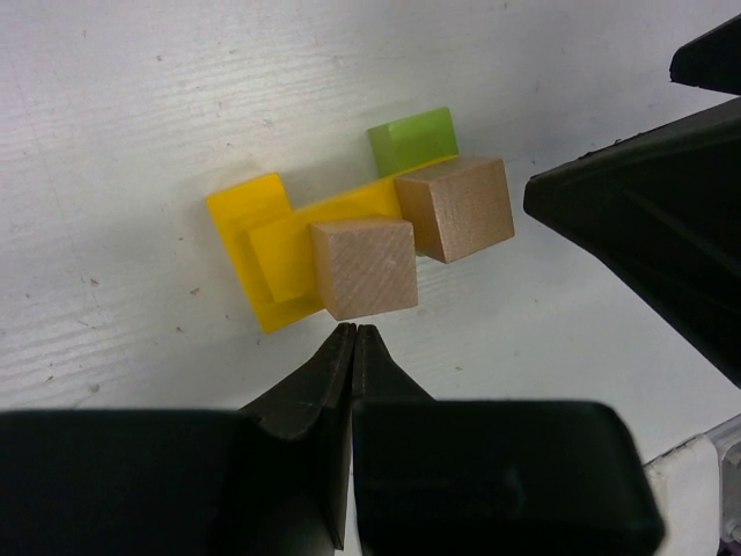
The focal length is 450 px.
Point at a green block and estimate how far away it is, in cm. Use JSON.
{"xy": [405, 144], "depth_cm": 15.9}
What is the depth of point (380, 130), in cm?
16.4
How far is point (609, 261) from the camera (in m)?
0.13
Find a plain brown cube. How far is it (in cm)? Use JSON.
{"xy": [454, 199], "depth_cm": 12.9}
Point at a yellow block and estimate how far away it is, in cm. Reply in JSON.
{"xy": [281, 242], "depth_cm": 14.1}
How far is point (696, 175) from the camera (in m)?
0.10
